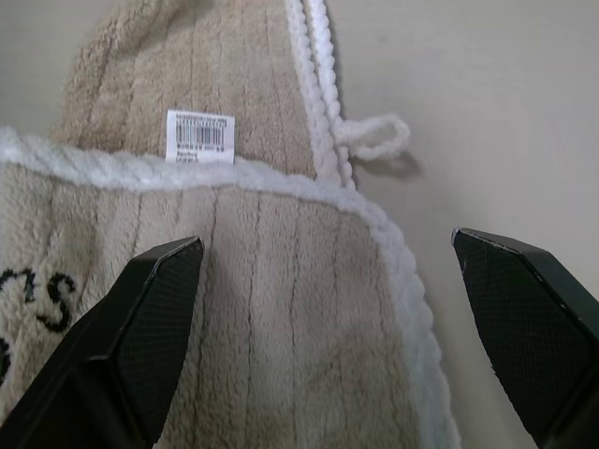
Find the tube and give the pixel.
can't see any tube
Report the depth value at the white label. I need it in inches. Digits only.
5.1
